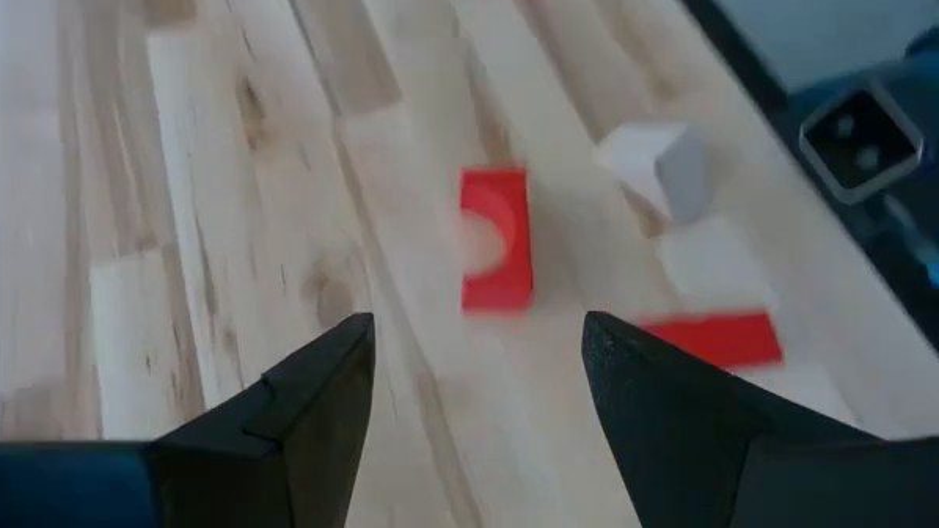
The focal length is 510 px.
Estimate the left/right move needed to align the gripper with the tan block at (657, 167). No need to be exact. right 0.09m
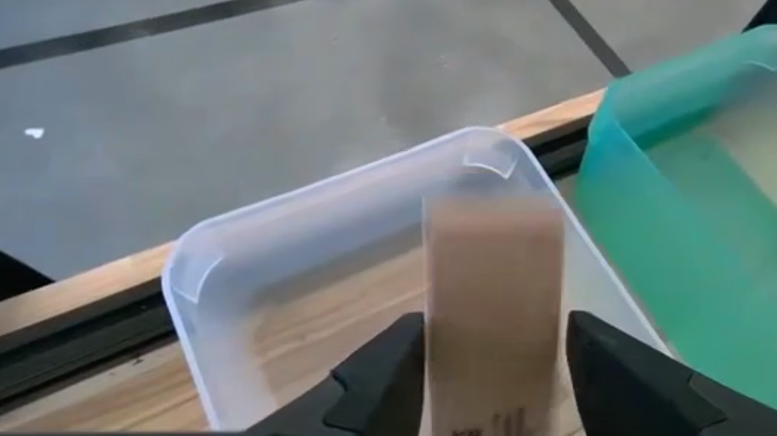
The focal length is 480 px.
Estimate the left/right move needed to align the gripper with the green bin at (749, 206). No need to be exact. right 0.15m
